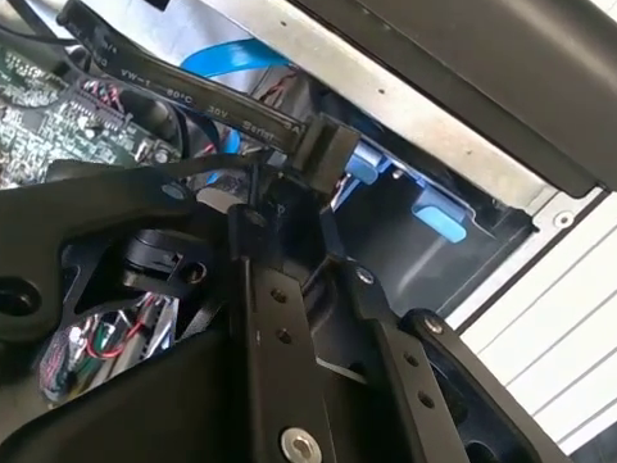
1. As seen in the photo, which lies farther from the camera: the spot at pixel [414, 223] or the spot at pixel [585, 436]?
the spot at pixel [585, 436]
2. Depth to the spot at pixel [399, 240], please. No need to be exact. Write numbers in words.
twenty-one centimetres
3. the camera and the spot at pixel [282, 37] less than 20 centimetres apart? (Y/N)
Y
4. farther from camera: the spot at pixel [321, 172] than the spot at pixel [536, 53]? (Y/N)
N
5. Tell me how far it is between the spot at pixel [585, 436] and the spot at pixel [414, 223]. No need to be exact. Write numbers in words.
thirty-two centimetres
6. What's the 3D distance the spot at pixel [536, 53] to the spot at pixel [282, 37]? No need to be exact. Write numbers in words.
six centimetres
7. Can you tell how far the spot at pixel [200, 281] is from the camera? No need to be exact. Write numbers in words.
eleven centimetres
